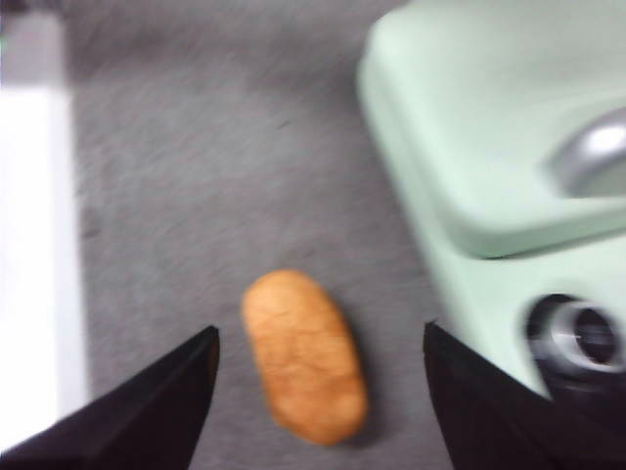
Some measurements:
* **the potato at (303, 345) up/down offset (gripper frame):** down 6.1 cm
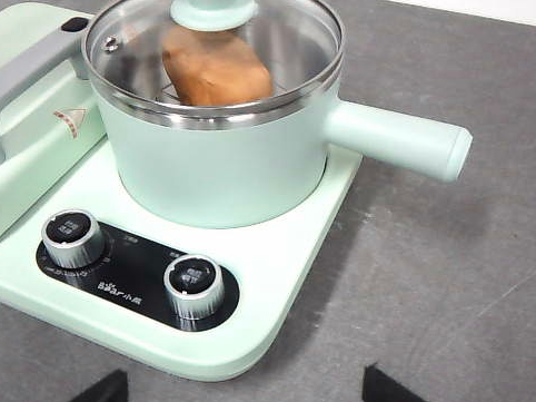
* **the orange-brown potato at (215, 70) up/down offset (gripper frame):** up 7.1 cm
